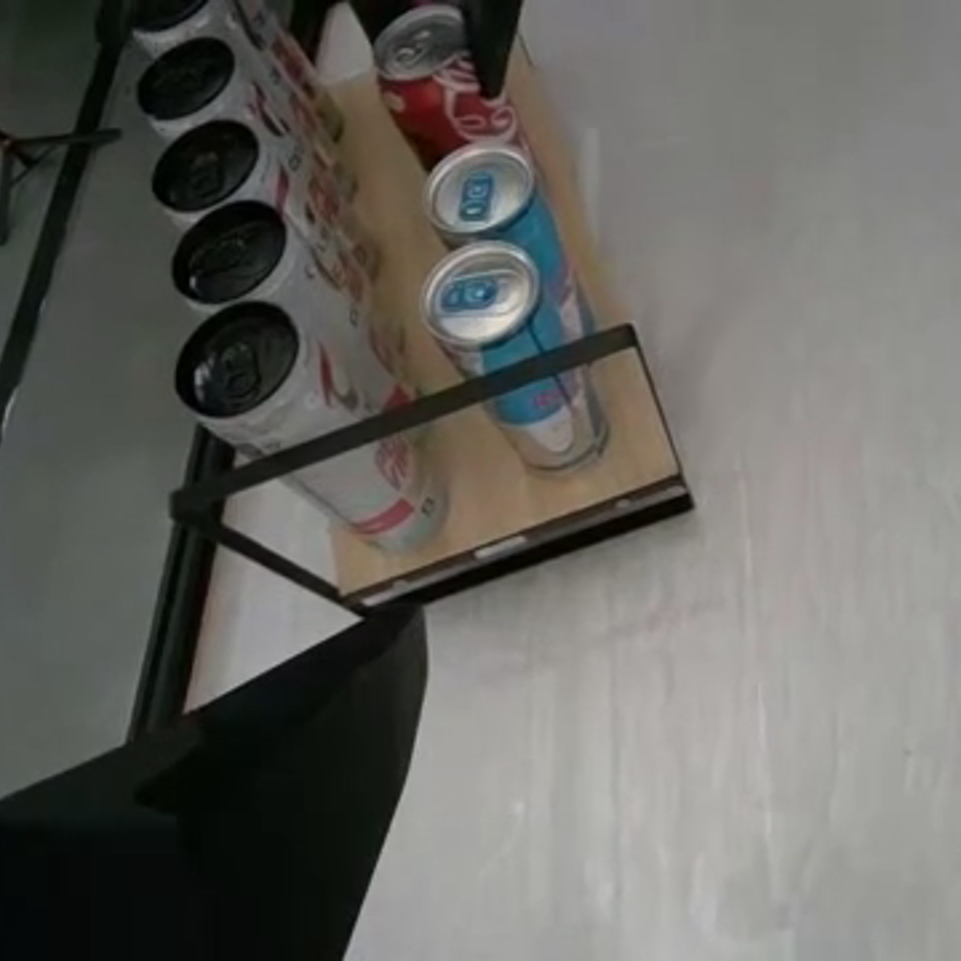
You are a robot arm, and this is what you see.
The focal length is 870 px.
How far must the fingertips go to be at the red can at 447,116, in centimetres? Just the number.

42.8

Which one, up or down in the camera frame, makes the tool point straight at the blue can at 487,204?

up

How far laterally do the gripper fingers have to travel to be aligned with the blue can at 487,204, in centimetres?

6.6 left

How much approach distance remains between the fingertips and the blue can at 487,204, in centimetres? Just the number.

30.6

